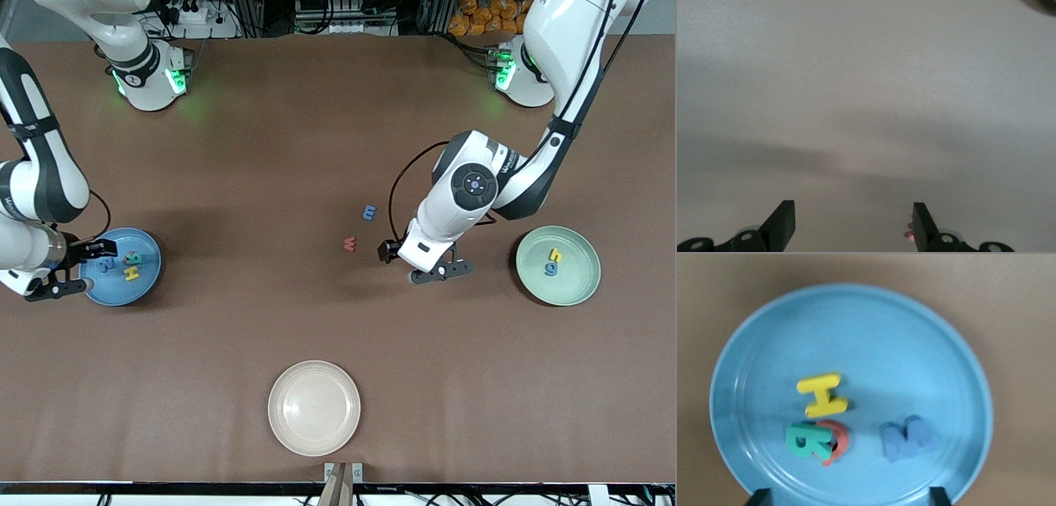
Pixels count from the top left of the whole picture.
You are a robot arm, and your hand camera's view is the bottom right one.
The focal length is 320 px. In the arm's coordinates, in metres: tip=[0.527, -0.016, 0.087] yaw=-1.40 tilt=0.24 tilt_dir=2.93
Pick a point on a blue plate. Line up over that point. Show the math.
Blue plate: at (854, 320)
Going straight down, the gripper lands at: (866, 422)
Error right in the image ≈ -0.006 m
Error up in the image ≈ 0.077 m
Image right, in the arm's axes = (cos(yaw), sin(yaw)) = (cos(-1.40), sin(-1.40)) = (0.170, -0.985)
Image up, in the arm's axes = (-sin(yaw), cos(yaw)) = (0.985, 0.170)
Move = error right × image right + error up × image up = -0.006 × (0.170, -0.985) + 0.077 × (0.985, 0.170) = (0.075, 0.019) m
Goal = tip + move = (0.527, -0.016) + (0.075, 0.019) = (0.602, 0.003) m
Distance to move = √(0.075² + 0.019²) = 0.077 m
Lined up to begin with (within 0.02 m)? 0.077 ≥ 0.02, so no
